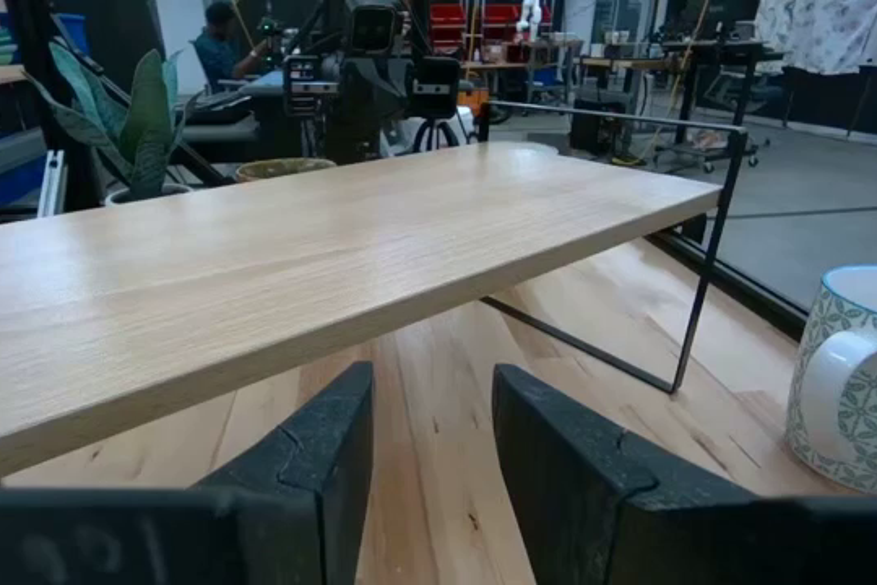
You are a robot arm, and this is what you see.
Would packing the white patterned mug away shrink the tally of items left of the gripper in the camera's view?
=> No
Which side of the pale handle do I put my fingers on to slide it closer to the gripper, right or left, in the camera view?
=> Right
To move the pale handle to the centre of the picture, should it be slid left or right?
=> Left
